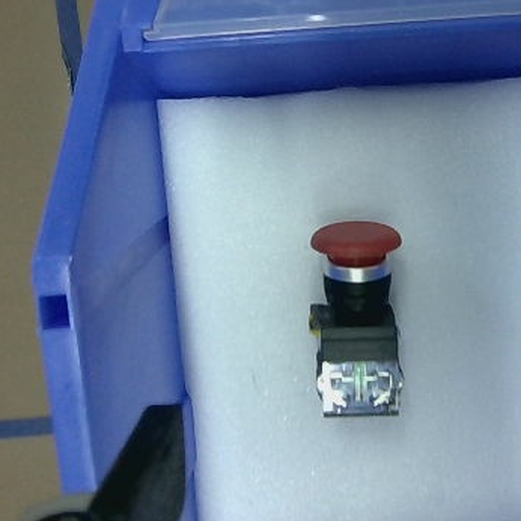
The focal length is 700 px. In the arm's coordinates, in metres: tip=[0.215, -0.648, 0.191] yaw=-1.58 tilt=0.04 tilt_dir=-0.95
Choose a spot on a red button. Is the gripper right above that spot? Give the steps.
Red button: pixel (350, 243)
Going straight down, the gripper lands at: (370, 280)
Gap right in the image ≈ -0.008 m
Gap up in the image ≈ 0.016 m
Image right, in the arm's axes = (cos(yaw), sin(yaw)) = (cos(-1.58), sin(-1.58)) = (-0.009, -1.000)
Image up, in the arm's axes = (-sin(yaw), cos(yaw)) = (1.000, -0.009)
Move = gap right × image right + gap up × image up = -0.008 × (-0.009, -1.000) + 0.016 × (1.000, -0.009) = (0.016, 0.008) m
Goal = tip + move = (0.215, -0.648) + (0.016, 0.008) = (0.231, -0.640) m
Length of the move = √(0.016² + 0.008²) = 0.018 m
Lined up (within 0.02 m)? 0.018 < 0.02, so yes
